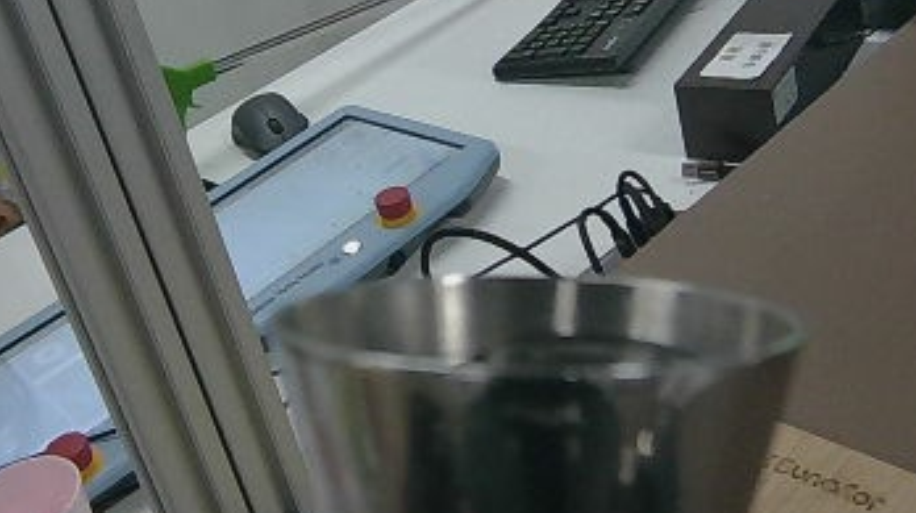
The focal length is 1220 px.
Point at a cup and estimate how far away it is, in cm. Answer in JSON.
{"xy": [533, 451], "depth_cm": 17.8}
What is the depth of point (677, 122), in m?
1.054
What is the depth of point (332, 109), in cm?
126.4
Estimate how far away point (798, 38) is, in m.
1.002
